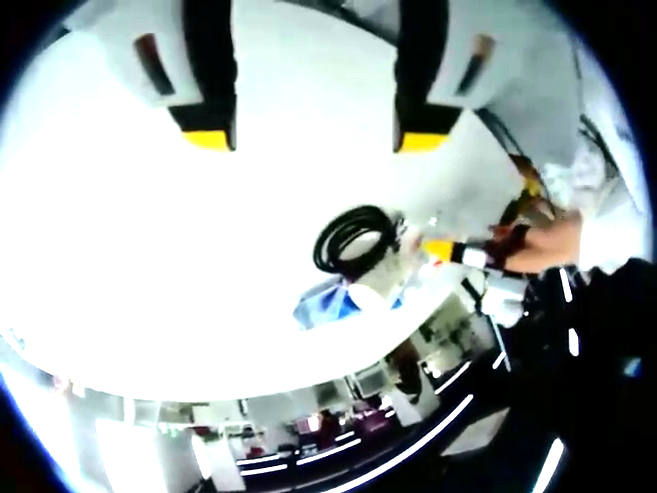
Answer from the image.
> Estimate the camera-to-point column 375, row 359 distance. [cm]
100.1 cm.
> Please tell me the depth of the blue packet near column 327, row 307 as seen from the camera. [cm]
35.6 cm.
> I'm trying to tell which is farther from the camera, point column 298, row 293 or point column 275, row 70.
Point column 298, row 293.
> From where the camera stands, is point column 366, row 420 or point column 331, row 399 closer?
Point column 331, row 399.
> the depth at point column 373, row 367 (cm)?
256.5 cm.
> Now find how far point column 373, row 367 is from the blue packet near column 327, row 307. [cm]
282.9 cm.
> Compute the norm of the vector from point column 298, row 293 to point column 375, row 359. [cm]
93.4 cm.
